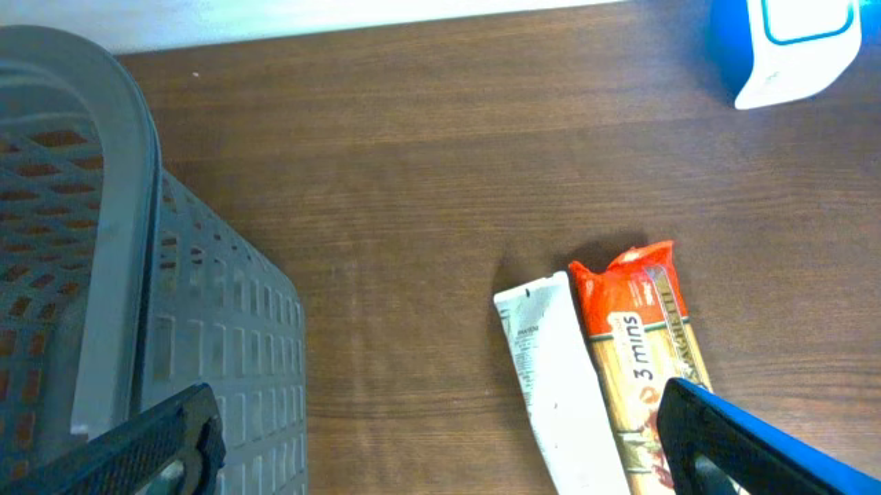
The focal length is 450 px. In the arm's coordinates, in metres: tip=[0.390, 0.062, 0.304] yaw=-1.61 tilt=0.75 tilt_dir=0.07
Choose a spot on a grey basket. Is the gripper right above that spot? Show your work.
Grey basket: at (95, 275)
Going straight down, the gripper lands at: (477, 386)
Offset right in the image ≈ -0.116 m
Offset up in the image ≈ 0.037 m
Image right, in the arm's axes = (cos(yaw), sin(yaw)) = (cos(-1.61), sin(-1.61)) = (-0.039, -0.999)
Image up, in the arm's axes = (-sin(yaw), cos(yaw)) = (0.999, -0.039)
Move = offset right × image right + offset up × image up = -0.116 × (-0.039, -0.999) + 0.037 × (0.999, -0.039) = (0.041, 0.114) m
New position = tip + move = (0.390, 0.062) + (0.041, 0.114) = (0.431, 0.176) m
Length of the move = √(0.041² + 0.114²) = 0.121 m
Lined up (within 0.02 m)? 0.121 ≥ 0.02, so no
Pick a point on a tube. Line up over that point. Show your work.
Tube: at (552, 392)
Going straight down, the gripper lands at: (477, 386)
Offset right in the image ≈ 0.061 m
Offset up in the image ≈ -0.004 m
Image right, in the arm's axes = (cos(yaw), sin(yaw)) = (cos(-1.61), sin(-1.61)) = (-0.039, -0.999)
Image up, in the arm's axes = (-sin(yaw), cos(yaw)) = (0.999, -0.039)
Move = offset right × image right + offset up × image up = 0.061 × (-0.039, -0.999) + (-0.004) × (0.999, -0.039) = (-0.006, -0.061) m
New position = tip + move = (0.390, 0.062) + (-0.006, -0.061) = (0.384, 0.001) m
Length of the move = √((-0.006)² + (-0.061)²) = 0.061 m
Lined up before moving (within 0.02 m)? 0.061 ≥ 0.02, so no
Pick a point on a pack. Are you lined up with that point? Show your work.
Pack: at (640, 349)
Going straight down, the gripper lands at: (477, 386)
Offset right in the image ≈ 0.132 m
Offset up in the image ≈ 0.029 m
Image right, in the arm's axes = (cos(yaw), sin(yaw)) = (cos(-1.61), sin(-1.61)) = (-0.039, -0.999)
Image up, in the arm's axes = (-sin(yaw), cos(yaw)) = (0.999, -0.039)
Move = offset right × image right + offset up × image up = 0.132 × (-0.039, -0.999) + 0.029 × (0.999, -0.039) = (0.024, -0.133) m
New position = tip + move = (0.390, 0.062) + (0.024, -0.133) = (0.414, -0.071) m
Length of the move = √(0.024² + (-0.133)²) = 0.135 m
Lined up (within 0.02 m)? 0.135 ≥ 0.02, so no
